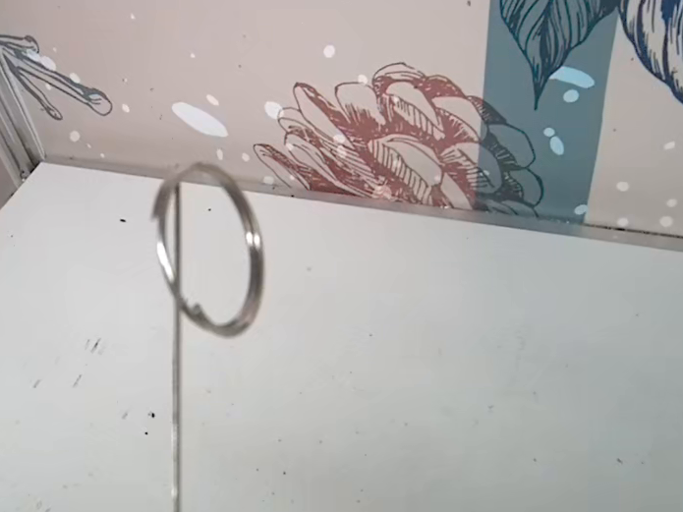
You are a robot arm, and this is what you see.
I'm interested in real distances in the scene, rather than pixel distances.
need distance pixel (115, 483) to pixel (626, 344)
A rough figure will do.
38 centimeters.
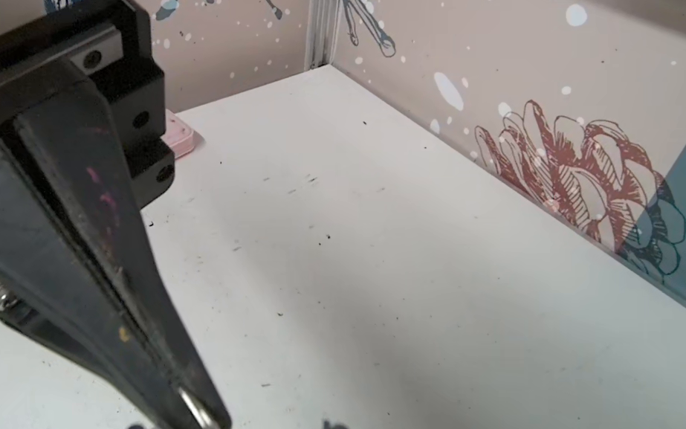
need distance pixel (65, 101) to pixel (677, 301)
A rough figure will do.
71 centimeters.
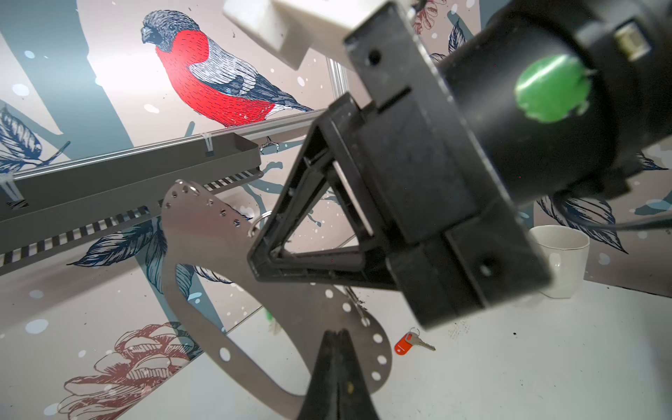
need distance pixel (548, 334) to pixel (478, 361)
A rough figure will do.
13 centimeters.
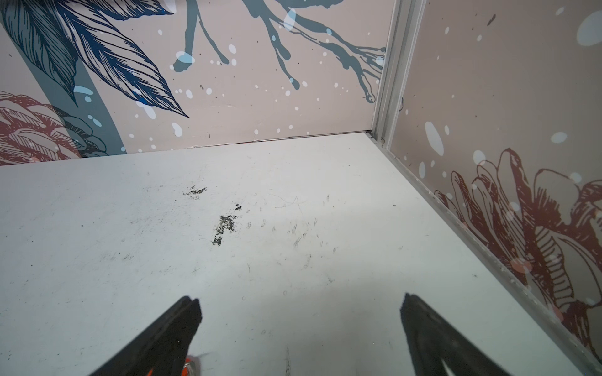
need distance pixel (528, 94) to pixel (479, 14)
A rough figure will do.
12 centimeters.
